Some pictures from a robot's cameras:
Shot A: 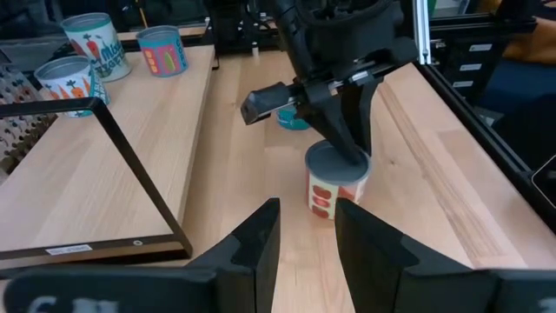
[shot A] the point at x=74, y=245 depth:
251 millimeters
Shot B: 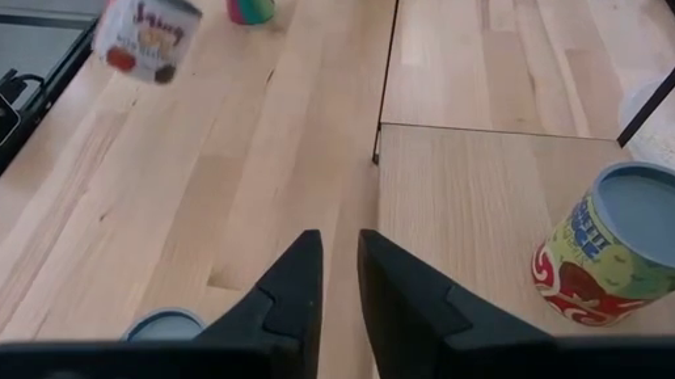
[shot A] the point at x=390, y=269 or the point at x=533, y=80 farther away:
the point at x=533, y=80
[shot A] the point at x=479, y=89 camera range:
700 millimeters
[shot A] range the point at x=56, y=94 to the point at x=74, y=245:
217 millimeters
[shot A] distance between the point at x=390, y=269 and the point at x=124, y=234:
260 millimeters
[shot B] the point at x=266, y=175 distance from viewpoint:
375 millimeters
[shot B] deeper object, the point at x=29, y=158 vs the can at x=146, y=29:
the point at x=29, y=158
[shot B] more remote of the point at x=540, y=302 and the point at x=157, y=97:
the point at x=157, y=97
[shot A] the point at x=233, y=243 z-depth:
68 millimeters
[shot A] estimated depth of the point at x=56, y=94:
356 millimeters
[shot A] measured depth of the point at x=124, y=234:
256 millimeters
